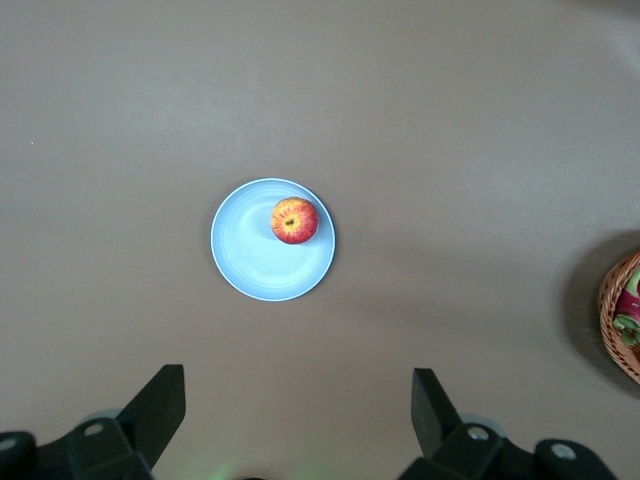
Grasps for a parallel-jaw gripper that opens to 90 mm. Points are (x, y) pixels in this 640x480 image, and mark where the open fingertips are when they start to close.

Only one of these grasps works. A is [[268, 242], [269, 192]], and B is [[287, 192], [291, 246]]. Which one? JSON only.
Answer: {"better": "B", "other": "slips"}

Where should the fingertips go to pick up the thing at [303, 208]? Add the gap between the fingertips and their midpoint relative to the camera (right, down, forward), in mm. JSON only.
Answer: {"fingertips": [[273, 201], [317, 238]], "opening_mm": 90, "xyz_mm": [-43, -38, 609]}

